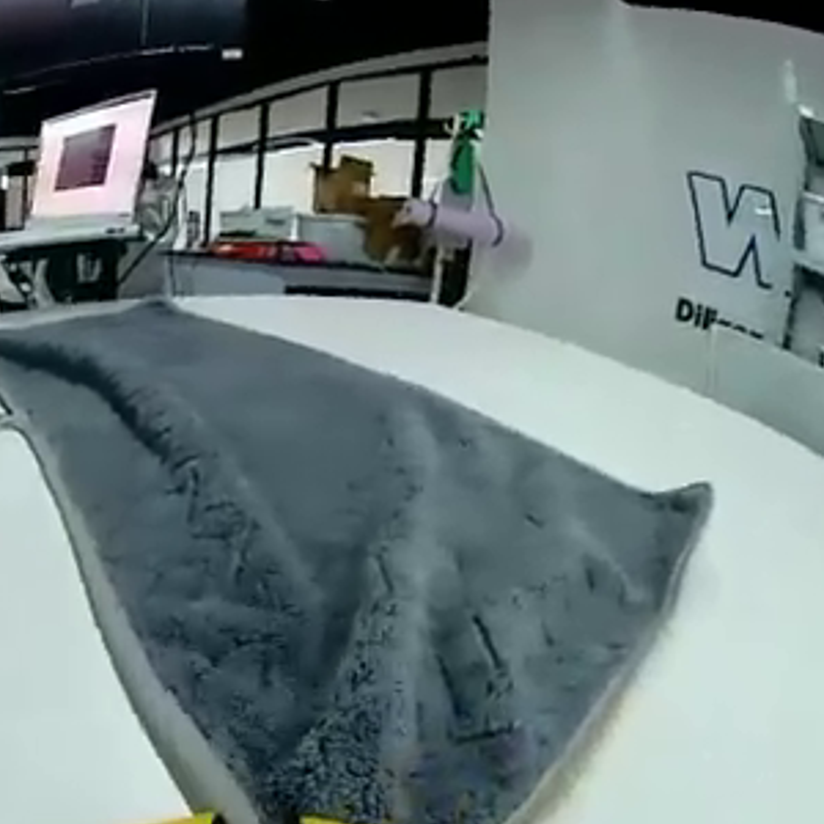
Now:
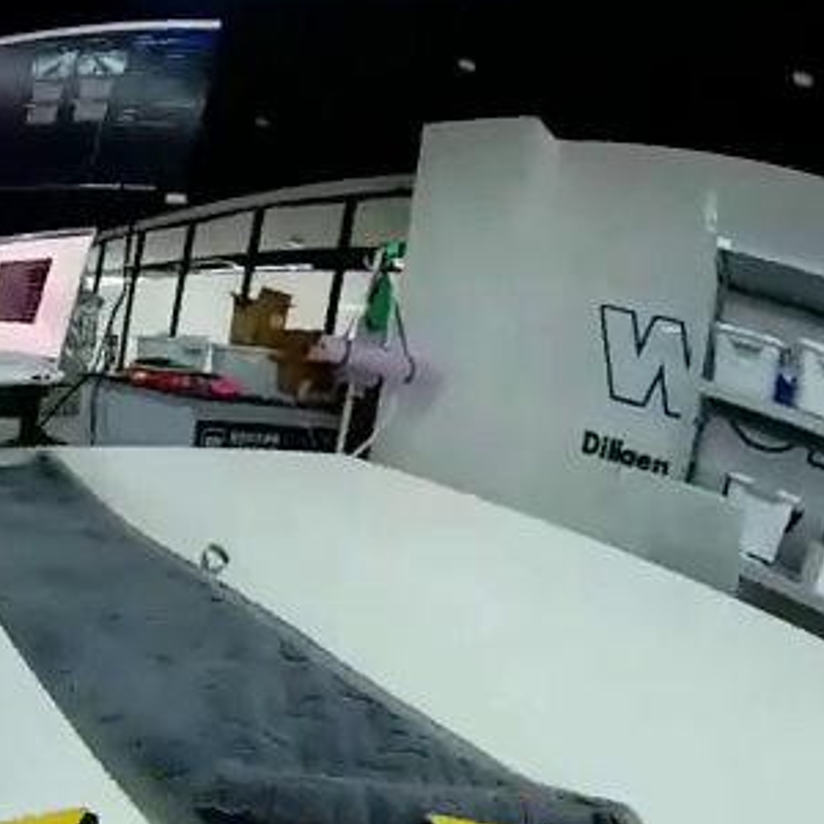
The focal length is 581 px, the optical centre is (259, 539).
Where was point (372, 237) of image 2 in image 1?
[450, 107]
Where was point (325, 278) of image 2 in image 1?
[406, 148]
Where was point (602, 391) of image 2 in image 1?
[694, 258]
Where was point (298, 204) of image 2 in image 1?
[371, 77]
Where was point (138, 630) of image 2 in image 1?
[203, 401]
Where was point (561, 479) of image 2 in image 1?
[658, 344]
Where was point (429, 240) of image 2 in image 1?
[507, 106]
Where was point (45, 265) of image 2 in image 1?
[110, 130]
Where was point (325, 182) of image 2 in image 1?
[396, 54]
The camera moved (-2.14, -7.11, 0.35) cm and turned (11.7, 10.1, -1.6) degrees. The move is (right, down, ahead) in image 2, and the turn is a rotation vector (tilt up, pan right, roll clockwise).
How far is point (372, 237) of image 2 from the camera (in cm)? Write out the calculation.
Match in image 1: (450, 107)
Lens distortion: too large to triangulate
Depth ≈ 349.3 cm
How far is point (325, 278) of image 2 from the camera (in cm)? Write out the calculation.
Match in image 1: (406, 148)
Lens distortion: too large to triangulate
Depth ≈ 383.2 cm
